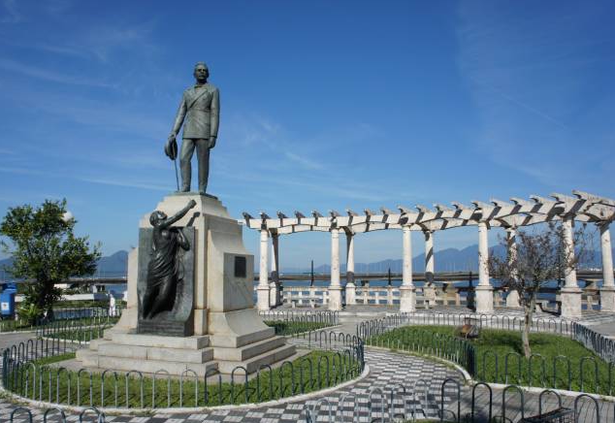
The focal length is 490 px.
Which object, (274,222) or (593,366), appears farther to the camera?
(274,222)

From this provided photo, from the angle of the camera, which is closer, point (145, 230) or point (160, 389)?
point (160, 389)

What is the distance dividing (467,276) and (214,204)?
46.9 meters

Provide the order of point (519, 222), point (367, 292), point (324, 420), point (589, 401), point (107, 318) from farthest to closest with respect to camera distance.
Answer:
point (367, 292)
point (519, 222)
point (107, 318)
point (589, 401)
point (324, 420)

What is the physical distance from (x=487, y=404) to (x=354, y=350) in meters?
4.84

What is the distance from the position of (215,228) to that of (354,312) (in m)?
17.9

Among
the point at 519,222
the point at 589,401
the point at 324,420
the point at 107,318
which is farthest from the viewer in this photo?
the point at 519,222

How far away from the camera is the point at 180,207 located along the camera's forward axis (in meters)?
12.0

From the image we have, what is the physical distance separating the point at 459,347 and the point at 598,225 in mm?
19472

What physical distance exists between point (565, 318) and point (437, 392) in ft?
55.4

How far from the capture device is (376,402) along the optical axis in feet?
30.9

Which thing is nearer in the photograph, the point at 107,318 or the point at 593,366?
the point at 593,366

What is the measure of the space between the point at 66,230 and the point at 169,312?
16802 millimetres

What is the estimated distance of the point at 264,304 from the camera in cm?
3133

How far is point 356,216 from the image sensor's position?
30.6m

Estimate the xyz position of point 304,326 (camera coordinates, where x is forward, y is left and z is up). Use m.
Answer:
(20.57, 0.15, -4.87)

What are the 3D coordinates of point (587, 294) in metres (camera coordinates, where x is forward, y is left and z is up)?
(31.01, -17.87, -5.30)

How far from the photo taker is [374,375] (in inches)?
465

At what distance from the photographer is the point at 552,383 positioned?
422 inches

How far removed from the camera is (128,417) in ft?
26.8

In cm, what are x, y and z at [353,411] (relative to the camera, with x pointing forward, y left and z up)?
(866, -82, -358)

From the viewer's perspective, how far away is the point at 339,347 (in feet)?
50.7

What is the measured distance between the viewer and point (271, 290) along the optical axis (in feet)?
107
